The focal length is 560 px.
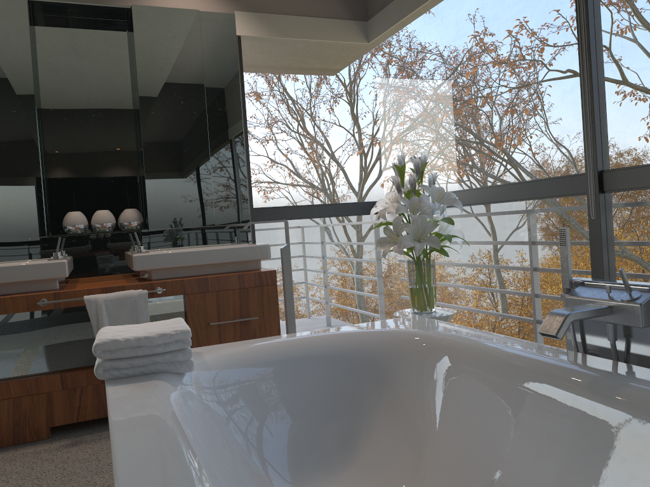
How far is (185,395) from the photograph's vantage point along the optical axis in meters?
1.75

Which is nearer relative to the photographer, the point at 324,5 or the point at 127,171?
the point at 127,171

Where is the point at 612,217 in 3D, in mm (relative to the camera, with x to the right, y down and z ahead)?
(2676, -187, 5245)

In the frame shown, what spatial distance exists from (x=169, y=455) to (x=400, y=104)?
2362 cm

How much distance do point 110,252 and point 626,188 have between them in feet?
8.73

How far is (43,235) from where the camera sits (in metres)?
3.12

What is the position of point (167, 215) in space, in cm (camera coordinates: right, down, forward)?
(-94, -13, 337)

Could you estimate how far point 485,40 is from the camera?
4944mm

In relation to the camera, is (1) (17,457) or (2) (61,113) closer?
(1) (17,457)

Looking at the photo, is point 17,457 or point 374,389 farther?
point 17,457

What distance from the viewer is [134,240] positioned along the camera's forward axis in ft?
10.9

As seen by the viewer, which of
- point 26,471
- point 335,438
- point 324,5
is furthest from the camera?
point 324,5

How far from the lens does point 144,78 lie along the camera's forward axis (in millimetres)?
3328

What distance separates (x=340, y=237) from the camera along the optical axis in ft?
21.2

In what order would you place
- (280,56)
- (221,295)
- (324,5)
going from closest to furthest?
(221,295), (324,5), (280,56)

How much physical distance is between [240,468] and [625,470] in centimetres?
111

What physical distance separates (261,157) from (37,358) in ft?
12.4

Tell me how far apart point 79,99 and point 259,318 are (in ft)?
5.69

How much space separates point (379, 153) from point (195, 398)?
2329cm

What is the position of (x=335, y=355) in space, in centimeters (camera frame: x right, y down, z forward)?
(4, 45, 217)

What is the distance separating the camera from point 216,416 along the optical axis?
73.5 inches

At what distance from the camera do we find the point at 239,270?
126 inches

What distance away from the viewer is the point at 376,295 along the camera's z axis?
9.05 meters
